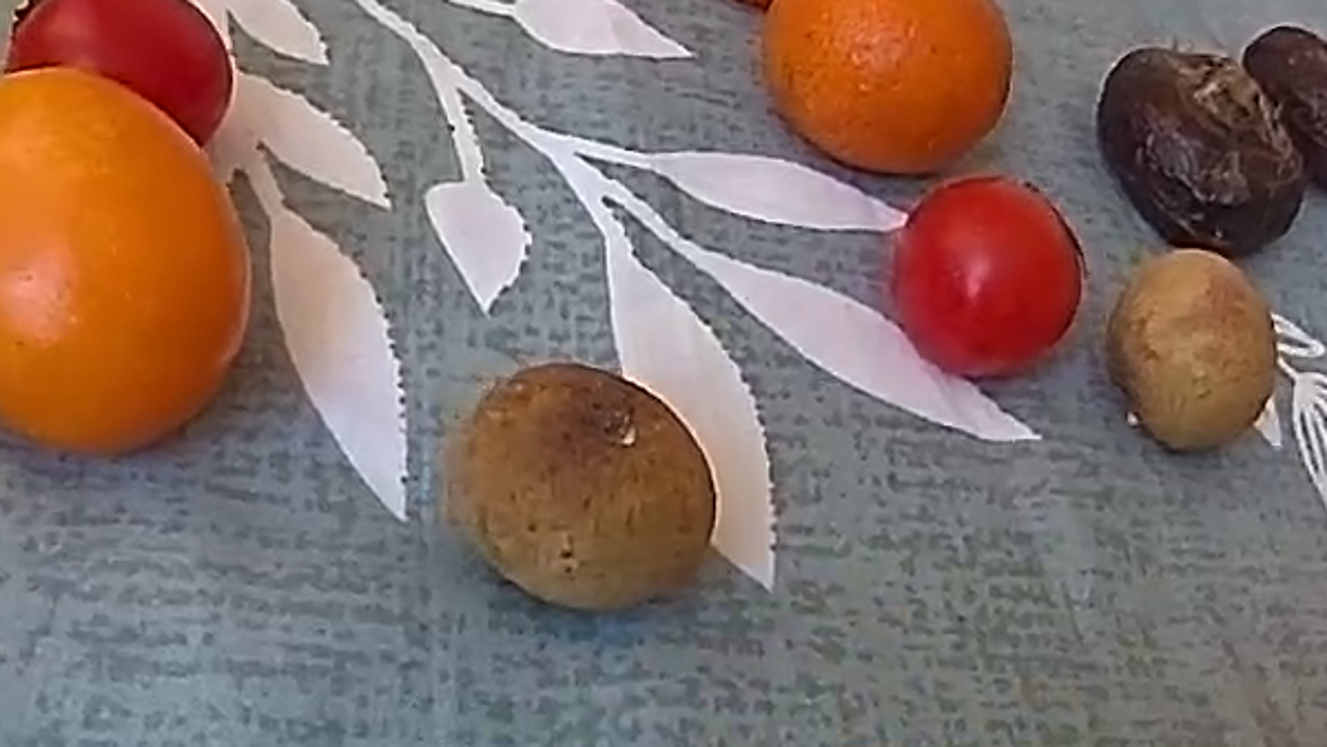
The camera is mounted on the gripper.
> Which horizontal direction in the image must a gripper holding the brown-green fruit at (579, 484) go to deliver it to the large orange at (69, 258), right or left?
left
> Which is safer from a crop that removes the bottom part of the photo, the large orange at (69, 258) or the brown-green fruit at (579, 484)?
the large orange
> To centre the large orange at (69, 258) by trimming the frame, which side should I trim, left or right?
right
